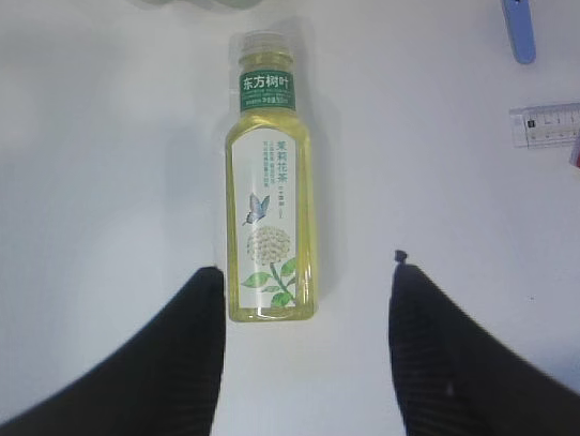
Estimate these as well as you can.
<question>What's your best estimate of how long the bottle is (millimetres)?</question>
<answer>202mm</answer>
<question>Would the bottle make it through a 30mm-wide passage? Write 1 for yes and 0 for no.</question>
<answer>0</answer>
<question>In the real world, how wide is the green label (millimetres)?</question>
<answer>37mm</answer>
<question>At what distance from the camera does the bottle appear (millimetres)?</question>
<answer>354mm</answer>
